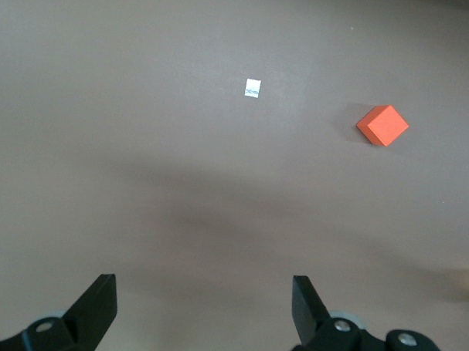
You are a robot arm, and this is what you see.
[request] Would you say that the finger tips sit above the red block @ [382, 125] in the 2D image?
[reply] no
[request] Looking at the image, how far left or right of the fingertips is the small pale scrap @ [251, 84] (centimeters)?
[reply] right 5.8 cm
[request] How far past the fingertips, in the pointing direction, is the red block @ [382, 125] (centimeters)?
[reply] 33.1 cm
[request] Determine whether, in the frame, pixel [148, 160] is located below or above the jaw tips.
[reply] above
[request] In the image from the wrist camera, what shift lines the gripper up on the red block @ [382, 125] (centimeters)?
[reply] right 26.7 cm; up 10.5 cm
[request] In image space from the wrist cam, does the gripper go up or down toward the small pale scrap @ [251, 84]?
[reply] up
